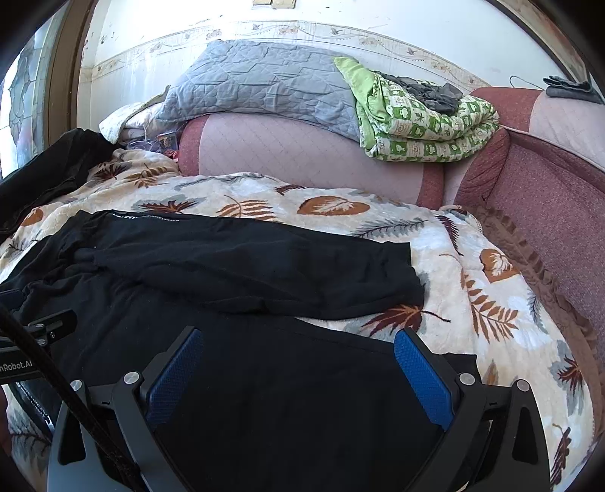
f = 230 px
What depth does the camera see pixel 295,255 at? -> 25.2 cm
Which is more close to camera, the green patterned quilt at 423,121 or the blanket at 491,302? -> the blanket
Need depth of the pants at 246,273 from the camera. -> 21.6 cm
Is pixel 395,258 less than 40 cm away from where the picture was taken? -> yes
